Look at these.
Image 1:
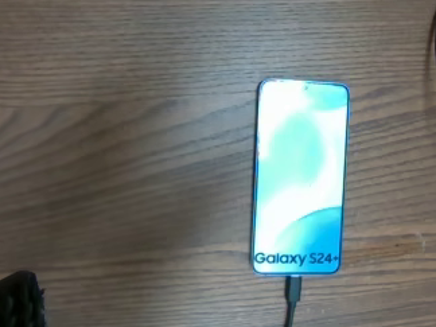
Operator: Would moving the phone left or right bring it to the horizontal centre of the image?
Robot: left
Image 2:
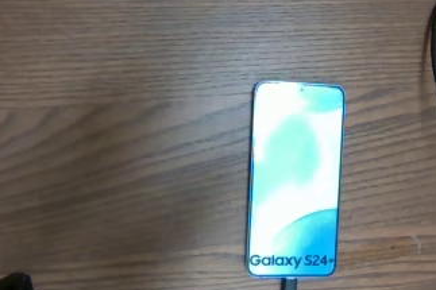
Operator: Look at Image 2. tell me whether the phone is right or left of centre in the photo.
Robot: right
